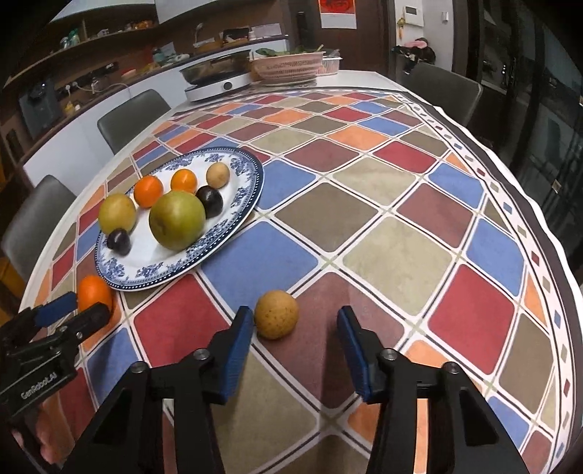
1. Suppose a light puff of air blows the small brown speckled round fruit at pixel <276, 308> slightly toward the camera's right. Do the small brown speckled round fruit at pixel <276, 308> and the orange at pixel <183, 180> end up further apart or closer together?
further apart
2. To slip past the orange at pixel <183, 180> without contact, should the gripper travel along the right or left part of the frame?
right
